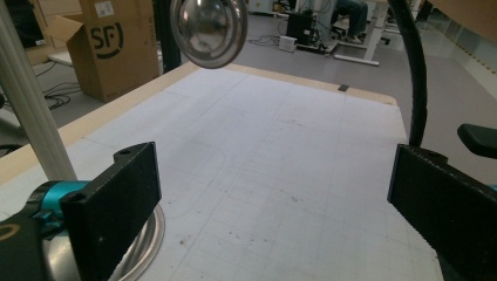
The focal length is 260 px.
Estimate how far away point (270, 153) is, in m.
0.404
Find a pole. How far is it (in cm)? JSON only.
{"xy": [28, 111], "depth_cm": 17.3}
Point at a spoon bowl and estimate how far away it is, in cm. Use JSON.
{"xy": [209, 26], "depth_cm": 19.7}
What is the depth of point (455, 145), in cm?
174.2
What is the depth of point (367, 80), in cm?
266.0
